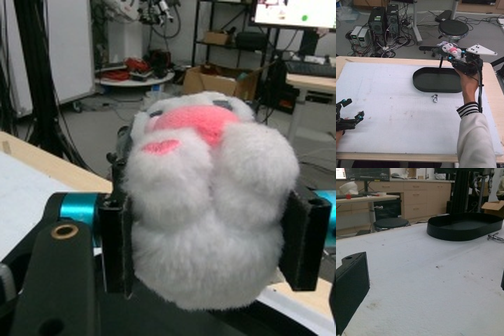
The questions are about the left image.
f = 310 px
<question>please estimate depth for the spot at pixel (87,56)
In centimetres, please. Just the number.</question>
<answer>246.3</answer>
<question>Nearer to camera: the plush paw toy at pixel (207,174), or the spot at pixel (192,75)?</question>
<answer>plush paw toy at pixel (207,174)</answer>
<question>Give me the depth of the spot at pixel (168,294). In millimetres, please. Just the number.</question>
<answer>85</answer>
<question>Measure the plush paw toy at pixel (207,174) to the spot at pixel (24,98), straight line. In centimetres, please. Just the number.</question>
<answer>216.1</answer>
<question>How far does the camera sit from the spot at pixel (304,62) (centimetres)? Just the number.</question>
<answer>137.6</answer>
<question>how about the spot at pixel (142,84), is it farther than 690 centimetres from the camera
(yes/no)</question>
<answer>no</answer>
